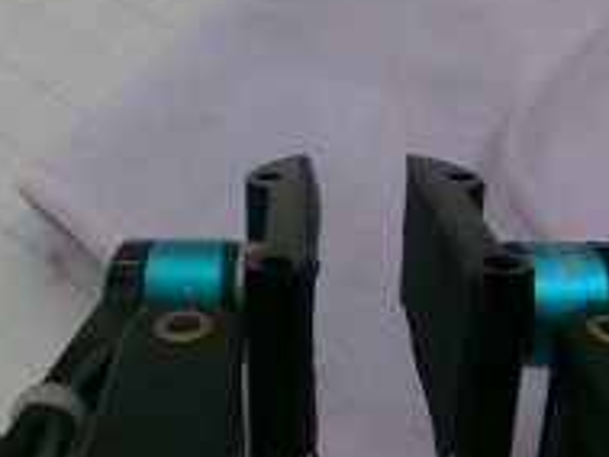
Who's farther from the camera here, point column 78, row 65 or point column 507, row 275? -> Point column 78, row 65.
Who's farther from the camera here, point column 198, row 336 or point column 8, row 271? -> Point column 8, row 271.
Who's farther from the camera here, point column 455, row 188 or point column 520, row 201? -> Point column 520, row 201.
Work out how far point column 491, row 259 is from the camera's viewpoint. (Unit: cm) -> 8.1 centimetres.
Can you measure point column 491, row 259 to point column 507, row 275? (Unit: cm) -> 0.4 centimetres.
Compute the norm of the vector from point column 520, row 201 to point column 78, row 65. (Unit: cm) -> 13.2 centimetres.
